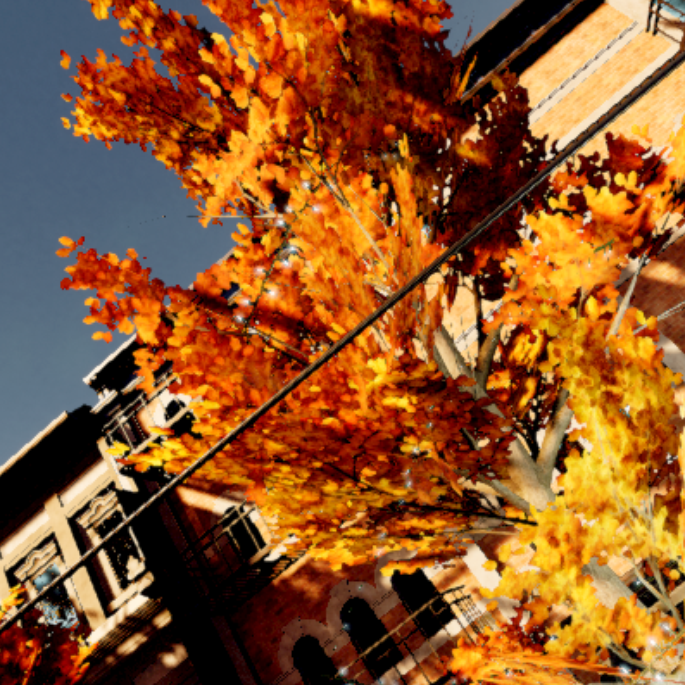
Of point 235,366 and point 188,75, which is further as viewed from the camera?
point 188,75

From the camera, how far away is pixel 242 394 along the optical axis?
141 inches

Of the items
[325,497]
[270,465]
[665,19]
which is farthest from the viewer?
[665,19]

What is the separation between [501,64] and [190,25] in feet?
23.3

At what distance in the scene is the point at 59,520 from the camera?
1054 centimetres

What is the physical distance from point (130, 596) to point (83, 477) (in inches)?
99.1

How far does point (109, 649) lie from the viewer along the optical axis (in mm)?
8884

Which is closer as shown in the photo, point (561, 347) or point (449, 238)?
point (561, 347)

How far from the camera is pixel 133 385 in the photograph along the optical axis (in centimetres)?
1113

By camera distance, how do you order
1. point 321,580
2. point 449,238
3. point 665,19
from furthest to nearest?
point 665,19 → point 321,580 → point 449,238

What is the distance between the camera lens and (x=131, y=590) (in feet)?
31.3

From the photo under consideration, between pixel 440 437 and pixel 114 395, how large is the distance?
9.22m

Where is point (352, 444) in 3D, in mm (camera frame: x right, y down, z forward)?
(72, 626, 3298)

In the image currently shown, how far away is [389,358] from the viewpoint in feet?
8.88

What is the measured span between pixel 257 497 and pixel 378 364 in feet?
4.29

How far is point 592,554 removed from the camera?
3.12m

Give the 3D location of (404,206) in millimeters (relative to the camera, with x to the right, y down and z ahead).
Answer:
(338, -700, 2958)

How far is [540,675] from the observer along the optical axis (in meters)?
2.59

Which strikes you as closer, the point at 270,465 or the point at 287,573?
the point at 270,465

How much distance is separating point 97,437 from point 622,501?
992cm

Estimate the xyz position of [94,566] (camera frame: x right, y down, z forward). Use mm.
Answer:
(-4474, 4115, 10121)

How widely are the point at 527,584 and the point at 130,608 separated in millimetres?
8027

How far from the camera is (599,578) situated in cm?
369
